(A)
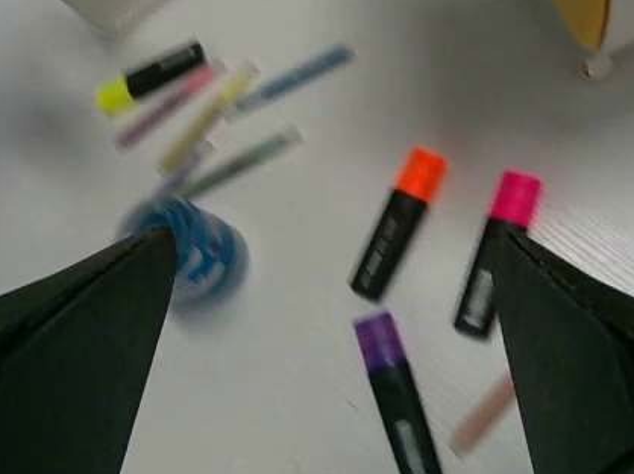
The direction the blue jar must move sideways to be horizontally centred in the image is right.
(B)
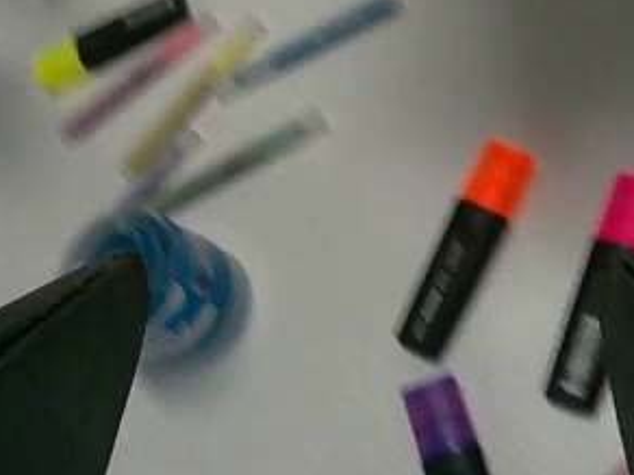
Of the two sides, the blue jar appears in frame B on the left.
